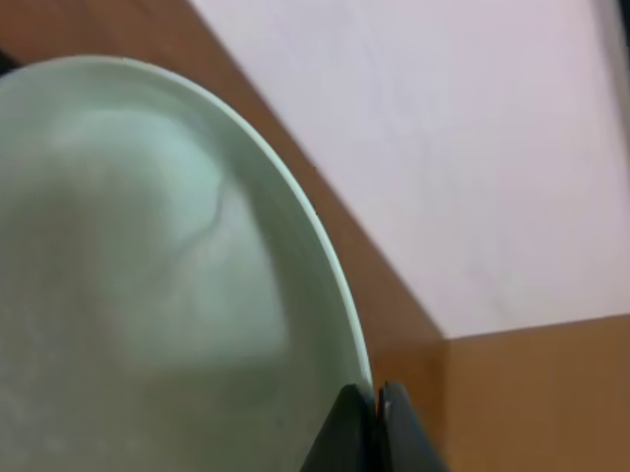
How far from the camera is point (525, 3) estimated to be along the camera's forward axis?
458 millimetres

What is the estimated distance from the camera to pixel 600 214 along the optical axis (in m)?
0.626

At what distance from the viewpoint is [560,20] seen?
1.517 feet

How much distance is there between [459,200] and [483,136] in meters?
0.110

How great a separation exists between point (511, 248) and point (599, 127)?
0.226 metres

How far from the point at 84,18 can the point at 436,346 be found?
0.731 m

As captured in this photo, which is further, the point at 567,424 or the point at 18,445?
the point at 567,424

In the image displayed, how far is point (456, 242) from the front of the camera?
28.28 inches

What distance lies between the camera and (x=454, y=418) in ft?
2.659

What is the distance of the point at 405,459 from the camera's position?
63 millimetres

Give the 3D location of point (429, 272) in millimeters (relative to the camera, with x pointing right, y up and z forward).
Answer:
(187, -60, 782)

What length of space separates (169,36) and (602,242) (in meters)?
0.611

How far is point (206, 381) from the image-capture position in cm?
11.8

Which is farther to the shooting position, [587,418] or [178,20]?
[587,418]

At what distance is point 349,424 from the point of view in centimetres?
7.4

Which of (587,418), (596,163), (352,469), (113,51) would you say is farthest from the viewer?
(587,418)

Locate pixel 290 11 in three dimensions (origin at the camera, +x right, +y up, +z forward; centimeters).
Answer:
(-2.4, 23.4, 51.3)

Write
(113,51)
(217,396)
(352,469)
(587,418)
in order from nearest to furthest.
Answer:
1. (352,469)
2. (217,396)
3. (113,51)
4. (587,418)

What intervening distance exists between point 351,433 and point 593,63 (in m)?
0.545

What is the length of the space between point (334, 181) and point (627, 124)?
0.367 meters

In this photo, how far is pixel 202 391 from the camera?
0.118 m

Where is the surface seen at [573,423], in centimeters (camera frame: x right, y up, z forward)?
(39.4, -28.5, 70.2)

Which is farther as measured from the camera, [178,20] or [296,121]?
[296,121]
